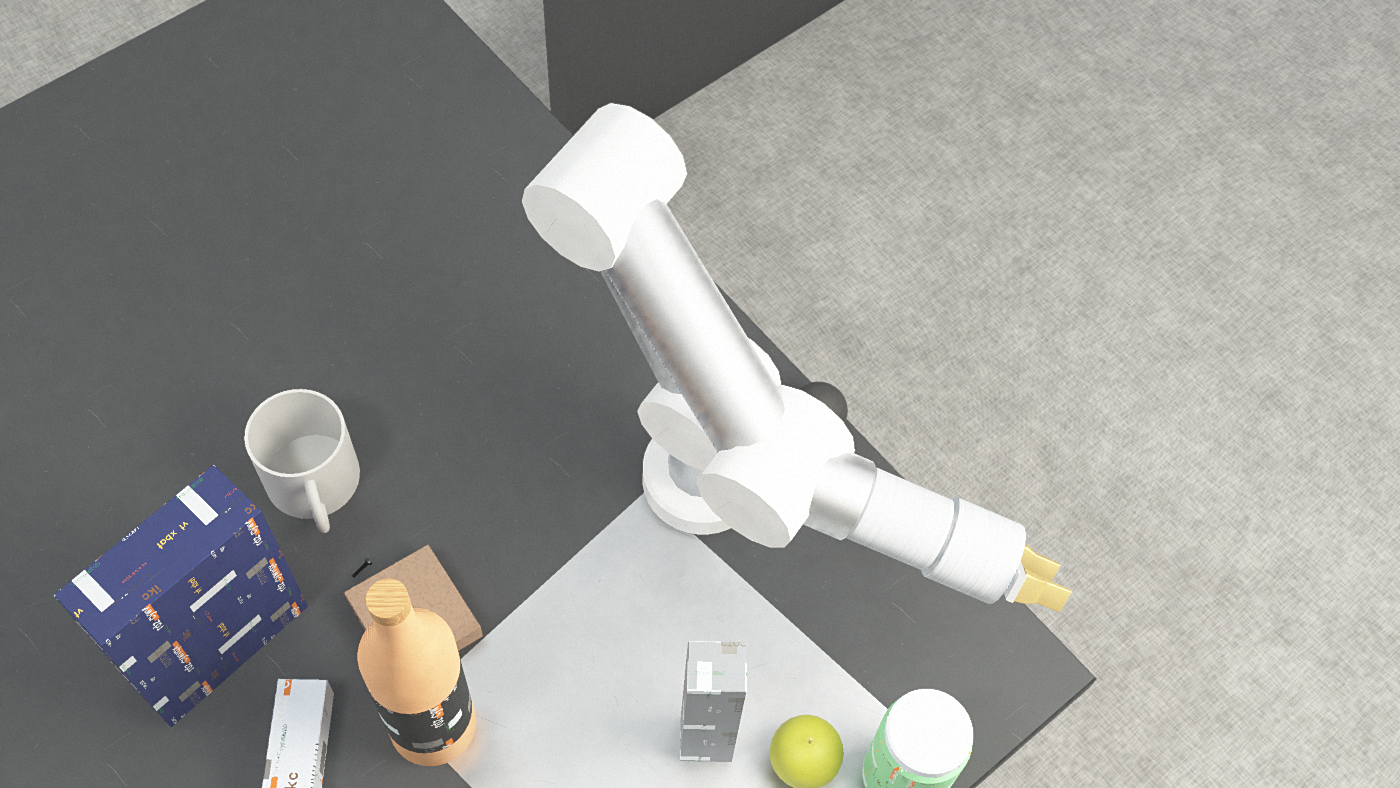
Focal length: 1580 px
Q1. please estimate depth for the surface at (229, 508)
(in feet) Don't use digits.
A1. four feet

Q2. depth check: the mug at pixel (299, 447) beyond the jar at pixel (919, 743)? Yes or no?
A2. yes

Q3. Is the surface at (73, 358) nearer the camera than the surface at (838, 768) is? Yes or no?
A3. no

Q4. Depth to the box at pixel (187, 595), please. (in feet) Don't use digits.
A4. four feet

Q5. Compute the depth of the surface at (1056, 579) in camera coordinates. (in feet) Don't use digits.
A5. seven feet

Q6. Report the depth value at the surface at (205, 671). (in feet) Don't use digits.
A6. four feet

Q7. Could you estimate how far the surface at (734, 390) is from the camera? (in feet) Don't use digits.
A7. four feet

